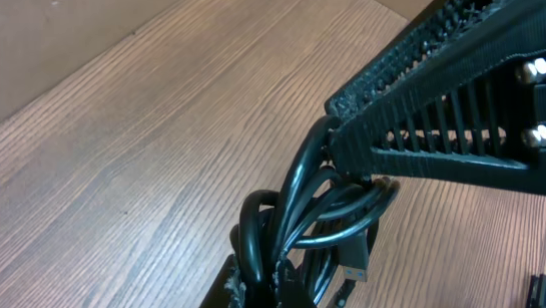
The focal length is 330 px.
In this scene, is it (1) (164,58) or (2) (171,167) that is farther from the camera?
(1) (164,58)

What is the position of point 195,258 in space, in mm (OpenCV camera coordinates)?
(-97, 131, 404)

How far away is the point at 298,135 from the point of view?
0.52 meters

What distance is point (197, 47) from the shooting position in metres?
0.57

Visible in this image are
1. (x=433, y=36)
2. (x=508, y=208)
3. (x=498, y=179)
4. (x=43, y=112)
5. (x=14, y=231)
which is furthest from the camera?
(x=508, y=208)

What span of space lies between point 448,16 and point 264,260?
12.0 centimetres

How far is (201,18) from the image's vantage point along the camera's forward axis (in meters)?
0.60

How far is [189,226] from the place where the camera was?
422 mm

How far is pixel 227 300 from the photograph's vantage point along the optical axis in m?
0.07

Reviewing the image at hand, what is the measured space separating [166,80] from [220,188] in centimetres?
20.4

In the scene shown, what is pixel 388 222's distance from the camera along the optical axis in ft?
1.58

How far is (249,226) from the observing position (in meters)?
0.09

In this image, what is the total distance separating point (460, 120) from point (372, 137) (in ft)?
0.09

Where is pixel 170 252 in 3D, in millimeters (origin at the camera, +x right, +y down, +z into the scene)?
(-128, 122, 401)

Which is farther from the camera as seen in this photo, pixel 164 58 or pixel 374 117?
pixel 164 58

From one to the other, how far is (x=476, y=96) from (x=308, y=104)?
0.46 meters

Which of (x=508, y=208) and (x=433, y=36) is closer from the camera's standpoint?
(x=433, y=36)

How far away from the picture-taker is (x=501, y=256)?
0.50 meters

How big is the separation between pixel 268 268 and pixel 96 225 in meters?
0.38

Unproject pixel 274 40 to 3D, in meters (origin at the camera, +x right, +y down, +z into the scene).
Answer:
(0.001, -0.212, 0.612)

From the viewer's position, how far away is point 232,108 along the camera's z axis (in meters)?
0.52

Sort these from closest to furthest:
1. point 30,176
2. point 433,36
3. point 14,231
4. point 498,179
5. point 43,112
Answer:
point 498,179 < point 433,36 < point 14,231 < point 30,176 < point 43,112

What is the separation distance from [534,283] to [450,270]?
129mm
